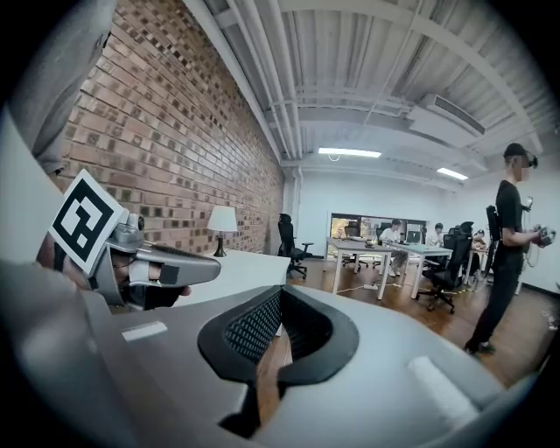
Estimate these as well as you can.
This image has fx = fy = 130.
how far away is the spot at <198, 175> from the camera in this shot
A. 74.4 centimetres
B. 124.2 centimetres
A
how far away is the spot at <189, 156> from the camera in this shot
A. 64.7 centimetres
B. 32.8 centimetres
A
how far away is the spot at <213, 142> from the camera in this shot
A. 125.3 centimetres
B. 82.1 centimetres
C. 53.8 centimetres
B
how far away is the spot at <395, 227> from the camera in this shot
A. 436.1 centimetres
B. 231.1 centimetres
B
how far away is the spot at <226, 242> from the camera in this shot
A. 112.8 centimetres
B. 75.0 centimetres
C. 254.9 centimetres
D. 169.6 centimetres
A
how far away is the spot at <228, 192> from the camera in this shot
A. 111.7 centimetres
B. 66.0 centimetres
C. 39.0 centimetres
A
